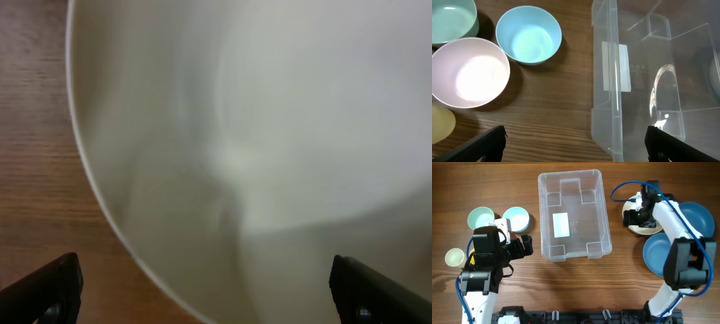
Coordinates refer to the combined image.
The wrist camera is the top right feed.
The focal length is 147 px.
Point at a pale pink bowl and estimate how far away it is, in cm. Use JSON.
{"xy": [468, 71], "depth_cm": 27.1}
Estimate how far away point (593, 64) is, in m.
0.343
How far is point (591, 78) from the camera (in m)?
0.335
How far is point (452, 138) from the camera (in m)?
0.247
